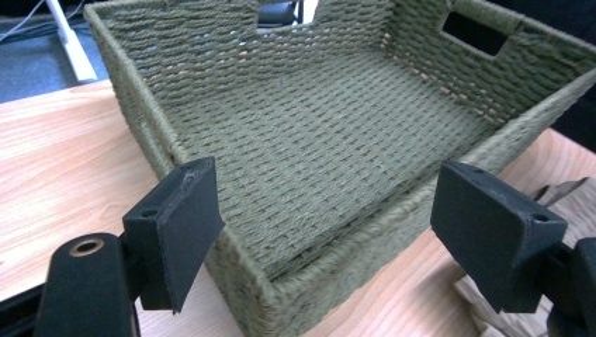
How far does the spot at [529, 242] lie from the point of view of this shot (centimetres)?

7 centimeters

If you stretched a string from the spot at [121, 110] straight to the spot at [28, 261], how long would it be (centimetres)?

16 centimeters

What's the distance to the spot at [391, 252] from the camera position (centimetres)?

21 centimeters

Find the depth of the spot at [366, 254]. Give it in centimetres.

14 centimeters

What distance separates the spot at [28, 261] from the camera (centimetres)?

22 centimeters

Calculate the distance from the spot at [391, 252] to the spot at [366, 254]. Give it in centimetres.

8 centimeters

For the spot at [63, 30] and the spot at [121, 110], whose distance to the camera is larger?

The spot at [63, 30]

